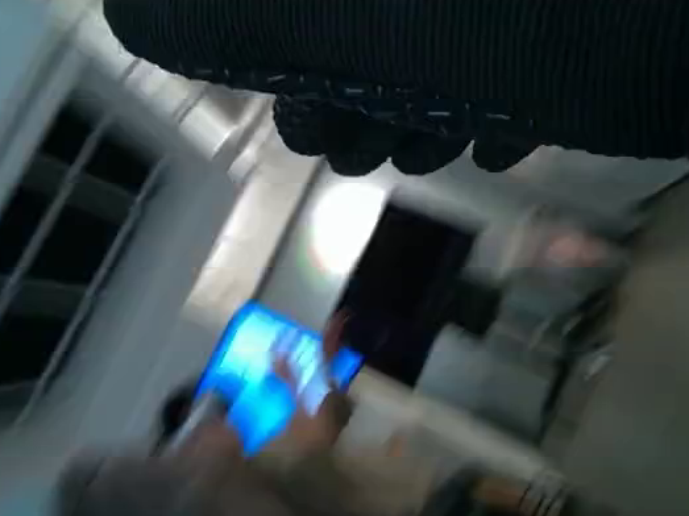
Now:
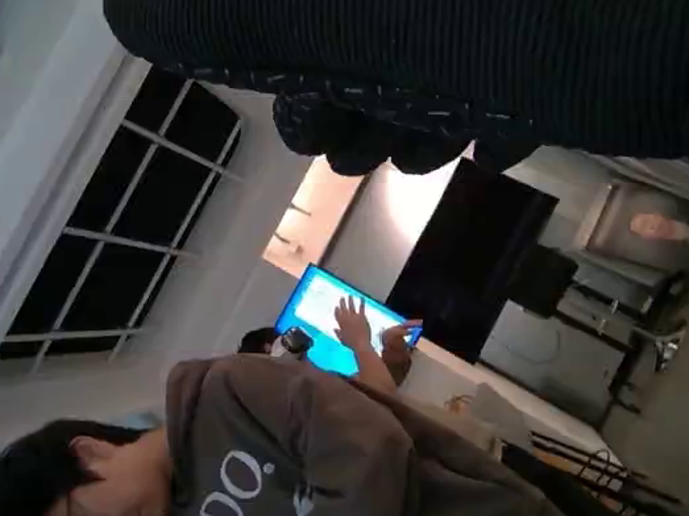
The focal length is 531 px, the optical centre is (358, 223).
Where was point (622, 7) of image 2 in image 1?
on the gripper
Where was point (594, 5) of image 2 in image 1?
on the gripper
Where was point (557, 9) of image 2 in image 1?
on the gripper
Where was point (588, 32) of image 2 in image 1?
on the gripper
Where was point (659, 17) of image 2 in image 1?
on the gripper
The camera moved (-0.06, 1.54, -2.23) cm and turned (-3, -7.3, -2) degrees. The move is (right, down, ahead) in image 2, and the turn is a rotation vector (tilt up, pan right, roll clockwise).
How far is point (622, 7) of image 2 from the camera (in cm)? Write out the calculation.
Match in image 1: it moves with the camera, so can't triangulate
Depth by eye ≈ 5.5 cm
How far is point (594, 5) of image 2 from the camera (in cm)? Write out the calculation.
Match in image 1: it moves with the camera, so can't triangulate
Depth by eye ≈ 5.6 cm
